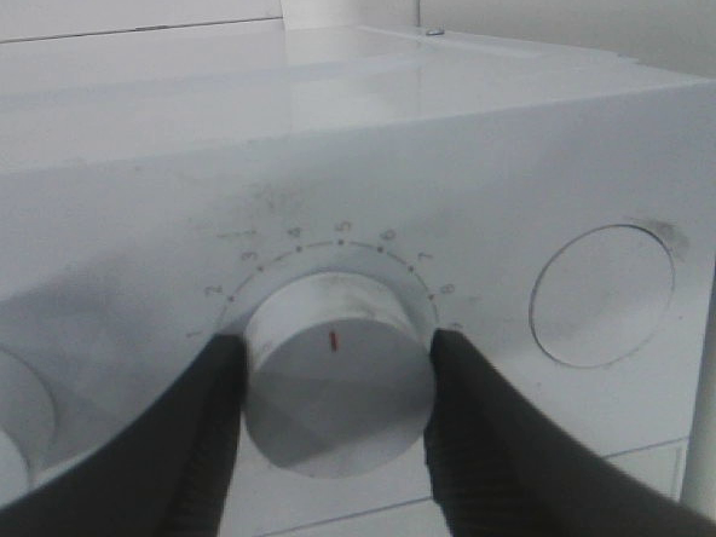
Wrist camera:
(1) sideways + vertical offset from gripper axis to the round button
Give it in mm. Answer in a sentence.
Solution: The alignment correction needed for the round button in the gripper frame is 61 mm to the right and 8 mm up.
